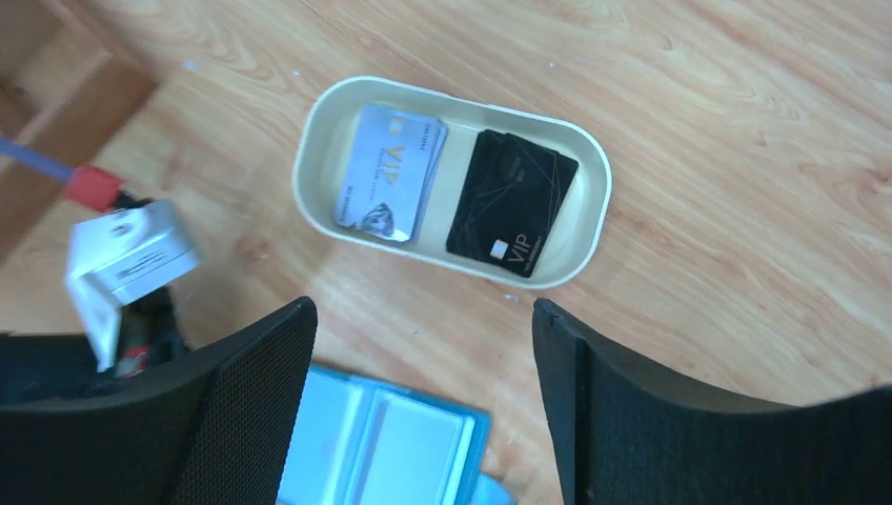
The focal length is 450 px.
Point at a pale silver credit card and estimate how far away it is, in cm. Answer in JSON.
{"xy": [387, 174], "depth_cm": 31.6}
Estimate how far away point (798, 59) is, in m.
0.300
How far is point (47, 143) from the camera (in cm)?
30.4
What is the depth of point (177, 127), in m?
0.342
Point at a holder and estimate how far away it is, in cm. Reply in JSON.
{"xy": [389, 442], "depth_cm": 30.6}
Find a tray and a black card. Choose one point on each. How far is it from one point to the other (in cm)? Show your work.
Tray: pixel (316, 137), depth ≈ 29.7 cm
Black card: pixel (512, 205), depth ≈ 30.7 cm
Difference across the image ≈ 13.8 cm
Depth difference = 30.7 - 29.7 = 1.0 cm
Straight-line distance = √(difference across the image² + depth difference²) = √(13.8² + 1.0²) = 13.8 cm
